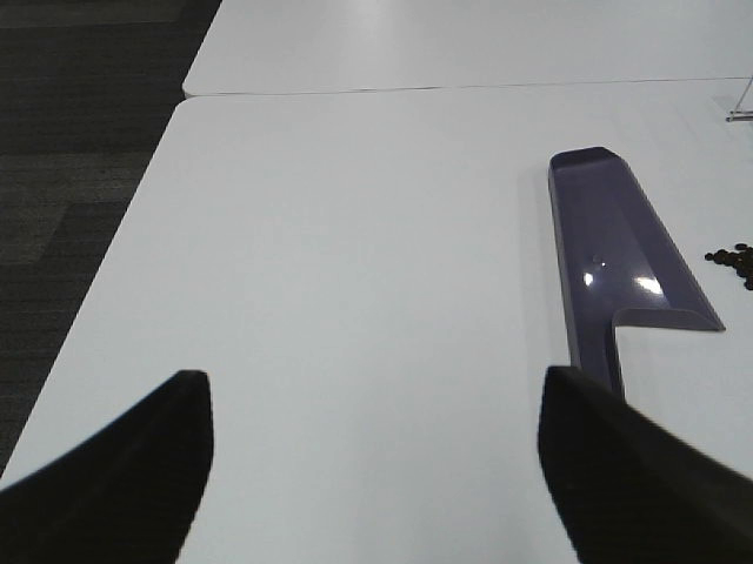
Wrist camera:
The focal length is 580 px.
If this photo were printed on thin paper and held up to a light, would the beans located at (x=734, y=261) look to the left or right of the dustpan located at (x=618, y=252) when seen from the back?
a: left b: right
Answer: a
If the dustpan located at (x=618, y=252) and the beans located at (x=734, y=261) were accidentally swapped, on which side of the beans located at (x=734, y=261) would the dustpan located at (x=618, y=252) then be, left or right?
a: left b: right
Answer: b
